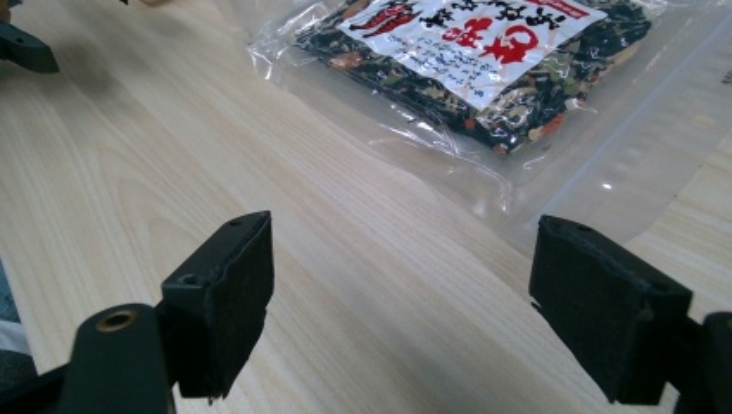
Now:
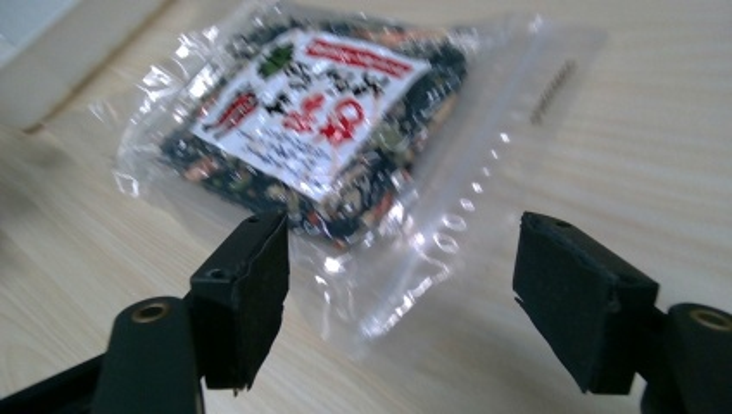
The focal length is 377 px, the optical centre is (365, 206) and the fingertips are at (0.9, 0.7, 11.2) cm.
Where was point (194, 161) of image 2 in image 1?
[338, 53]
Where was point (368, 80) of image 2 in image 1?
[543, 15]
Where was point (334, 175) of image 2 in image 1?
[499, 89]
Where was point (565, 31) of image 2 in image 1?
out of view
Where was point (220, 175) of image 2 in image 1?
[367, 69]
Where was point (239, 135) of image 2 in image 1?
[391, 38]
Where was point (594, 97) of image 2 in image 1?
out of view
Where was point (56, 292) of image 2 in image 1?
[170, 143]
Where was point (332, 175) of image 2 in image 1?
[497, 88]
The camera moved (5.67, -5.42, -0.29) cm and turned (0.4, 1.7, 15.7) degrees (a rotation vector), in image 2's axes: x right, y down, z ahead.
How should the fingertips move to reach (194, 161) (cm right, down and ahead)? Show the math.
Match in image 1: (338, 53)
Lens distortion: small
With the camera's turn undone = (338, 53) rotated by (-0.4, -1.7, -15.7) degrees = (287, 70)
Disparity in x = 287 - 194 = 93 px
Pixels from centre = 287 - 365 = -78 px
Depth = (focal length · move right - pixels from centre · move ahead) / disparity = (377 · 5.67 - (-78) · (-0.29)) / 93 = (2137.59 - 22.62) / 93 = 2114.97 / 93 = 22.7 cm
Right of the camera = (x - centre x) · depth / focal length = (194 - 365) · 22.7 / 377 = -10.3 cm
Down from the camera = (y - centre y) · depth / focal length = (161 - 206) · 22.7 / 377 = -2.7 cm
Offset = (right, down, depth) - fingertips = (-10.3, -2.7, 22.7) - (0.9, 0.7, 11.2) = (-11.2, -3.4, 11.5) cm
Would closing now pinch that exact spot? no
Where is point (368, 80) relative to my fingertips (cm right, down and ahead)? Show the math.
Match in image 1: (543, 15)
Lens distortion: small
With the camera's turn undone = (543, 15) rotated by (-0.4, -1.7, -15.7) degrees = (472, -18)
Disparity in x = 472 - 368 = 104 px
Pixels from centre = 472 - 365 = 107 px
Depth = (focal length · move right - pixels from centre · move ahead) / disparity = (377 · 5.67 - 107 · (-0.29)) / 104 = (2137.59 - (-31.03)) / 104 = 2168.62 / 104 = 20.9 cm
Right of the camera = (x - centre x) · depth / focal length = (368 - 365) · 20.9 / 377 = 0.2 cm
Down from the camera = (y - centre y) · depth / focal length = (80 - 206) · 20.9 / 377 = -7.0 cm
Offset = (right, down, depth) - fingertips = (0.2, -7.0, 20.9) - (0.9, 0.7, 11.2) = (-0.7, -7.7, 9.7) cm
Would closing now pinch that exact spot? no
